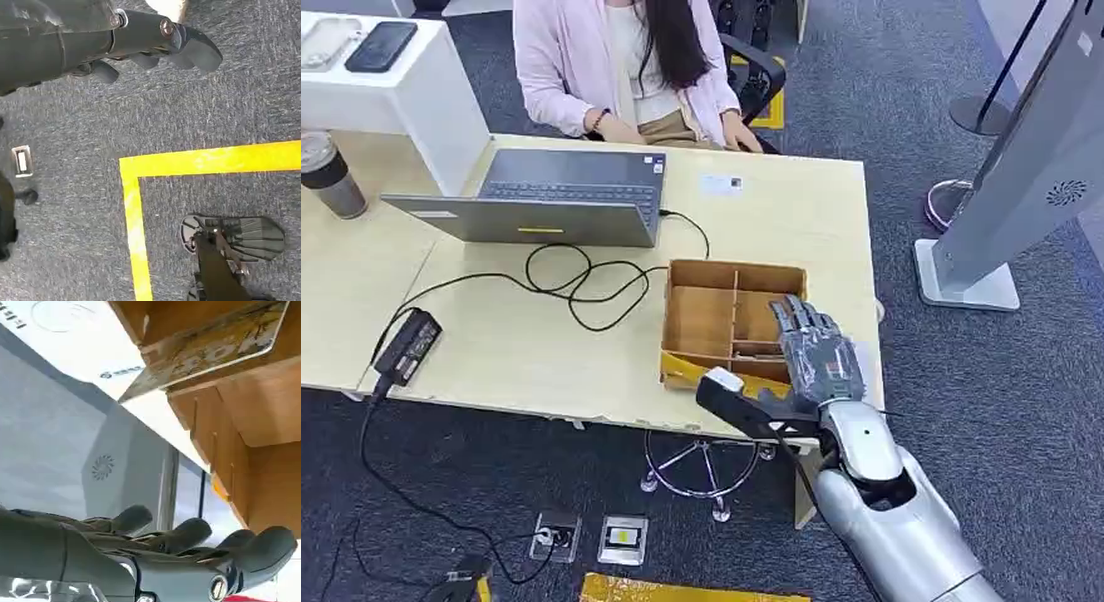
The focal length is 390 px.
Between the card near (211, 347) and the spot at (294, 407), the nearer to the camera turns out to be the card near (211, 347).
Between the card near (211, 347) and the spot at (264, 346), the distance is 3cm.
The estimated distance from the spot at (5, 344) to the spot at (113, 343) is 147cm.
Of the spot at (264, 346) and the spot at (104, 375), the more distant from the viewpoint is the spot at (104, 375).
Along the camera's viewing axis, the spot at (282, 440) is 24cm out.
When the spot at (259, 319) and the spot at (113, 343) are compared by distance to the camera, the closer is the spot at (259, 319).
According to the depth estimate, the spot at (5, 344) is 157cm from the camera.
